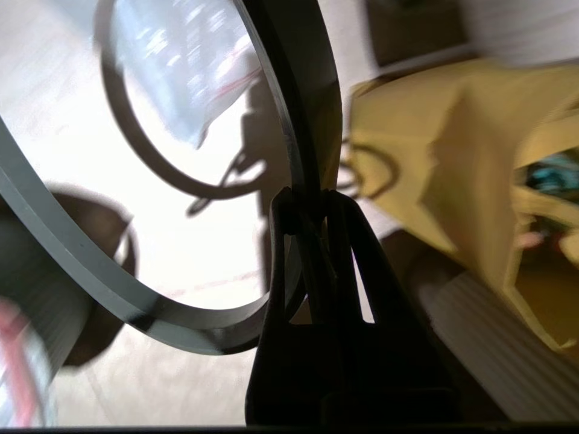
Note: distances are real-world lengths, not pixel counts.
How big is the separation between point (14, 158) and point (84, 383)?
47.0 cm

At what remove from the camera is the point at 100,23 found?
41.9 centimetres

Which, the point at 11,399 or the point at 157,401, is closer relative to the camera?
the point at 11,399

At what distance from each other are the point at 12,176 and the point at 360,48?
0.427 meters

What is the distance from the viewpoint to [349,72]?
0.522m

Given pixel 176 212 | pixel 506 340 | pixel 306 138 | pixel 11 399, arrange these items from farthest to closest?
pixel 176 212, pixel 506 340, pixel 11 399, pixel 306 138

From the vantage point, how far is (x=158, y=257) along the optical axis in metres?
0.550

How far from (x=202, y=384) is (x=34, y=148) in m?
0.409

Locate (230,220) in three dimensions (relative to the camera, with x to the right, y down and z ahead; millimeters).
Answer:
(-84, 5, 552)

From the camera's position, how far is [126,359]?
582mm

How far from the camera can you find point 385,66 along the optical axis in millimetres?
515

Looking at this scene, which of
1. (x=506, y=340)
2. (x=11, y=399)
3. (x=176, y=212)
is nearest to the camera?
(x=11, y=399)

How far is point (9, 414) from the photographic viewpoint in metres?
0.302

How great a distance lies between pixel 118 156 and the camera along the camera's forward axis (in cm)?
49.7

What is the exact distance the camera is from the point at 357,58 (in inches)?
20.25

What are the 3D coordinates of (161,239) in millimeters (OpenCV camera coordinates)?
(-179, 32, 544)

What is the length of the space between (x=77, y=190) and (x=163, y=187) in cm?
10.6

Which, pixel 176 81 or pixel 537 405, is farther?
pixel 176 81

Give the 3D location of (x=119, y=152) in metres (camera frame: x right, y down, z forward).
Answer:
(-0.216, -0.082, 0.496)

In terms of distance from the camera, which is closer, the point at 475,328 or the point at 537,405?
the point at 537,405

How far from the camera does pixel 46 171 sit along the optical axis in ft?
1.610

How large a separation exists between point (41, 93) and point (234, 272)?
0.332 meters

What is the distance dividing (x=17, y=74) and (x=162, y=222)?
242mm
